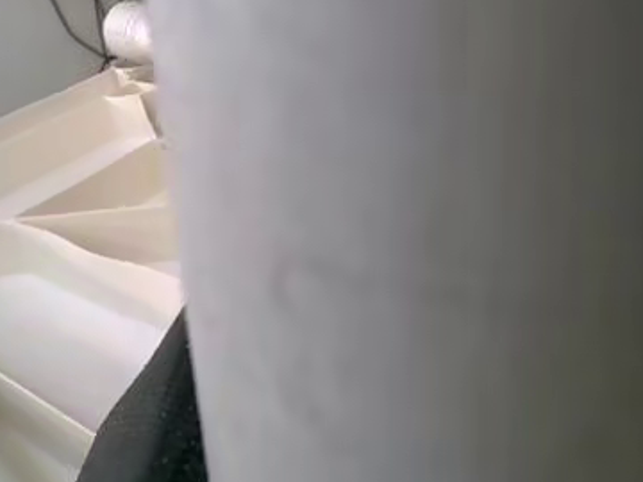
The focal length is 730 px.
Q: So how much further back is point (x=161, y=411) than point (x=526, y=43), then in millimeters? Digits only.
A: 28
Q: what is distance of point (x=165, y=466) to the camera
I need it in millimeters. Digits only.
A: 67
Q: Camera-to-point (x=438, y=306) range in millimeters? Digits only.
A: 51
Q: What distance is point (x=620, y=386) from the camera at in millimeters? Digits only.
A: 52
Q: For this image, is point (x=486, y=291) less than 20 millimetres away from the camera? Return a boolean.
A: False
